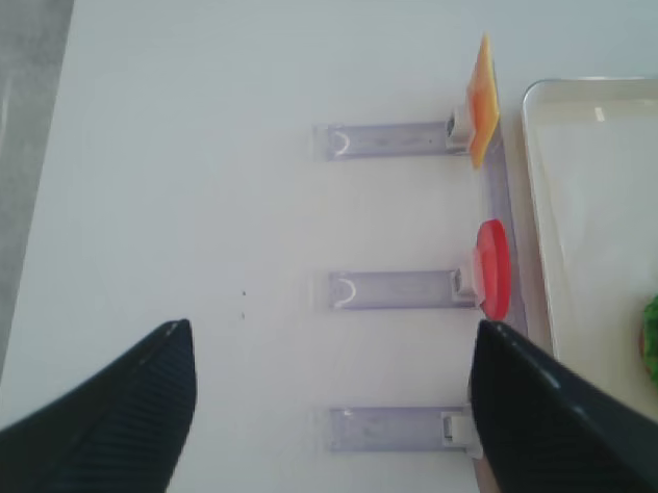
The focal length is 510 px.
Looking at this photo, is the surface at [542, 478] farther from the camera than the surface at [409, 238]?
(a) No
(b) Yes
(a) No
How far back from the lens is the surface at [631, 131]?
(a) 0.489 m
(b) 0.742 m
(a) 0.489 m
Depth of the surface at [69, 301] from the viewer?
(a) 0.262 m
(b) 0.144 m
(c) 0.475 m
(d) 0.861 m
(c) 0.475 m
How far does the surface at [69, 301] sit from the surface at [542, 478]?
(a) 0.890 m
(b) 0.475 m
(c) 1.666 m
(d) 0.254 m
(b) 0.475 m
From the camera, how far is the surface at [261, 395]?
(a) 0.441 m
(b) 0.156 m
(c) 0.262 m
(a) 0.441 m
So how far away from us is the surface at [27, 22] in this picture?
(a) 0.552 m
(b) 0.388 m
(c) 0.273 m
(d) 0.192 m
(a) 0.552 m
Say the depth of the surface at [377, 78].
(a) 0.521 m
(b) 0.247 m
(a) 0.521 m
